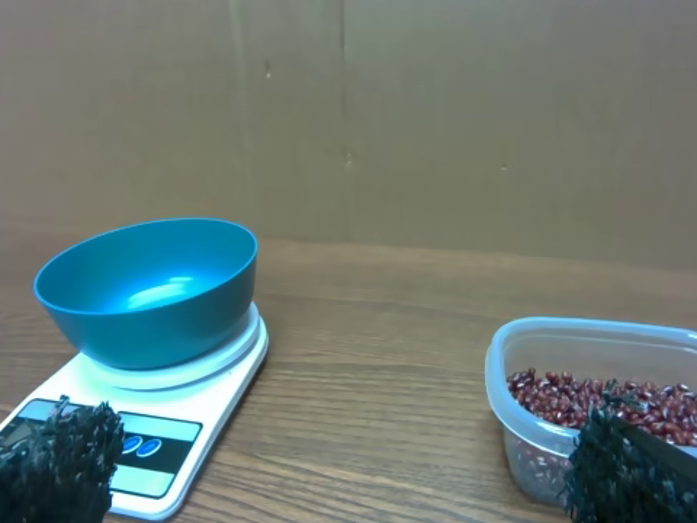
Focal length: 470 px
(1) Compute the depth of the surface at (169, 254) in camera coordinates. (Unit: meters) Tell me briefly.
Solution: The estimated depth of the surface at (169, 254) from the camera is 0.449m.
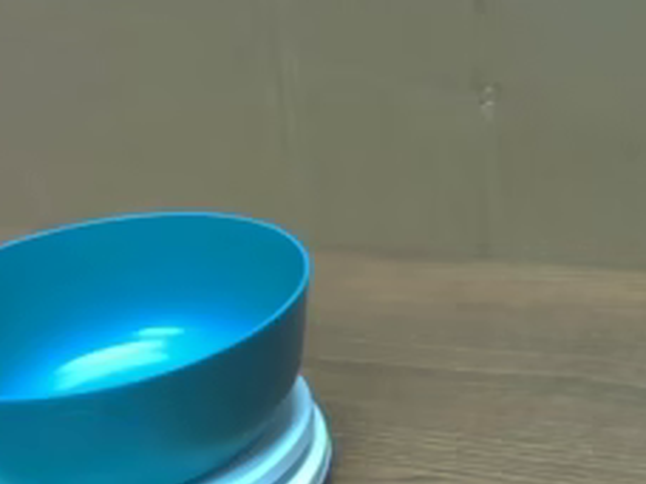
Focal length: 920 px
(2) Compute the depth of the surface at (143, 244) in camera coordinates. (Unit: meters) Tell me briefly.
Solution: The estimated depth of the surface at (143, 244) from the camera is 0.469m.
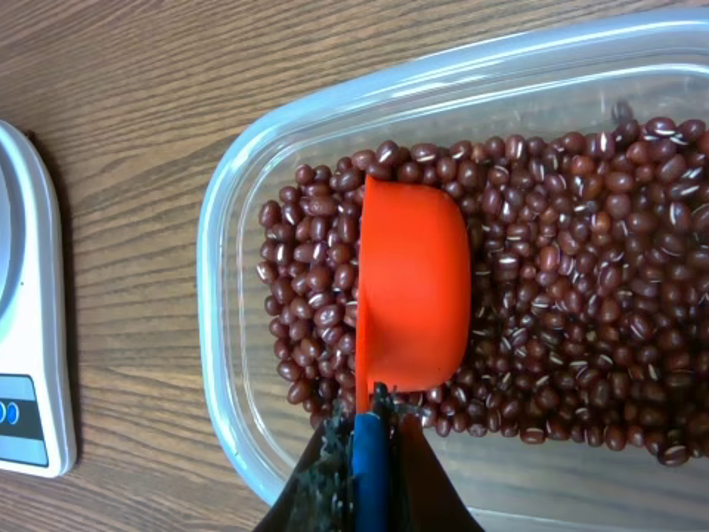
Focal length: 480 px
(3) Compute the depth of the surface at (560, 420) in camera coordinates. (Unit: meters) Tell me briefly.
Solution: The estimated depth of the surface at (560, 420) from the camera is 0.140m.
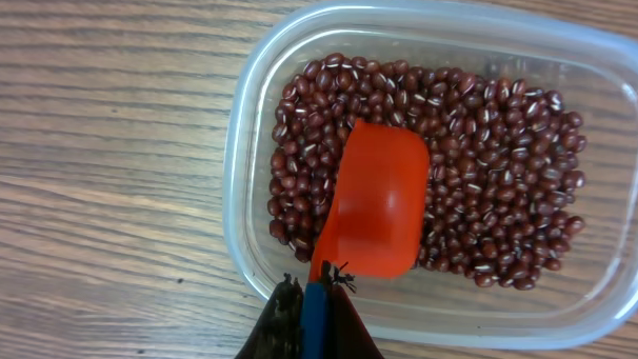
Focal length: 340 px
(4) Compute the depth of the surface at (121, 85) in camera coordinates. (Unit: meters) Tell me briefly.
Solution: The estimated depth of the surface at (121, 85) from the camera is 0.183m.
